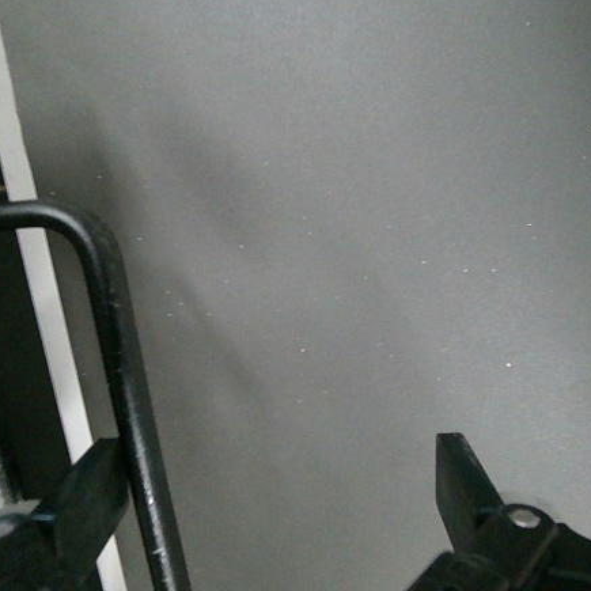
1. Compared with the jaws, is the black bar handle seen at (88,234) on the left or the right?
left
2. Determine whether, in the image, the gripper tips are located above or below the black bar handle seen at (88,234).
below
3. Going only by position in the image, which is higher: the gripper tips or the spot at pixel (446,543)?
the gripper tips
